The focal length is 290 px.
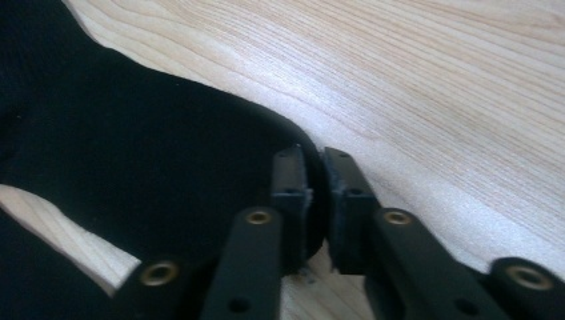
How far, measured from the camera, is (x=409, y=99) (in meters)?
0.128

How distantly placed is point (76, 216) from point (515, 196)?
171 mm

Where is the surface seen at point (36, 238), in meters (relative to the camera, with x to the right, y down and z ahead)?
(-0.109, 0.035, 0.128)

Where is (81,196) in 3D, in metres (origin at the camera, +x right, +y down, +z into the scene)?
(-0.080, 0.015, 0.115)

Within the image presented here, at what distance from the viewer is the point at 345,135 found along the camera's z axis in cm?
12.6

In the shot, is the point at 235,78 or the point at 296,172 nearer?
the point at 296,172

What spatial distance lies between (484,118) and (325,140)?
0.067 meters

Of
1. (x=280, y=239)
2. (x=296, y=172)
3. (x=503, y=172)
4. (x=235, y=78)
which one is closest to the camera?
(x=280, y=239)

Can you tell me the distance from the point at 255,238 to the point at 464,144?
3.94 inches

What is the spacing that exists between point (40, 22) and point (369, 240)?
21.6 cm

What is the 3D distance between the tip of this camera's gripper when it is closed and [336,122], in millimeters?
32

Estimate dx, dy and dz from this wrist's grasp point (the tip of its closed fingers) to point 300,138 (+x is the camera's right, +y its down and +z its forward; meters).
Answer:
(-0.002, -0.015, 0.001)

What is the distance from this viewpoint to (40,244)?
0.123 meters

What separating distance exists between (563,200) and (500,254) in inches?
1.25

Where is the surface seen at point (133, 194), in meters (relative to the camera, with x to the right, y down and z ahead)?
(-0.057, 0.013, 0.112)

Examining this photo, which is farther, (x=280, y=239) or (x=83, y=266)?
(x=83, y=266)

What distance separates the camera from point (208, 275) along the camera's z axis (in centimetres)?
6.1

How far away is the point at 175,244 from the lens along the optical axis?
99 mm

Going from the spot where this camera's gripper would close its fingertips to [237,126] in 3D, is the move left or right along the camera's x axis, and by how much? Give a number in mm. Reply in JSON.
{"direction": "left", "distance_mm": 27}

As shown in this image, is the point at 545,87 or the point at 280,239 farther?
the point at 545,87

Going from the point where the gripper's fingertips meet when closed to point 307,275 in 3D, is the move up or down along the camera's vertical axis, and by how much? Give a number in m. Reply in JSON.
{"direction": "down", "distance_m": 0.037}

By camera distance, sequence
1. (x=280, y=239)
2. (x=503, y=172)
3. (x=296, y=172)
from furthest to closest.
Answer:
(x=503, y=172) > (x=296, y=172) > (x=280, y=239)

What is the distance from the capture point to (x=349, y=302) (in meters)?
0.104

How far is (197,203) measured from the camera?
0.104 metres

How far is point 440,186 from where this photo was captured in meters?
0.114

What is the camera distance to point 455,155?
0.117 meters
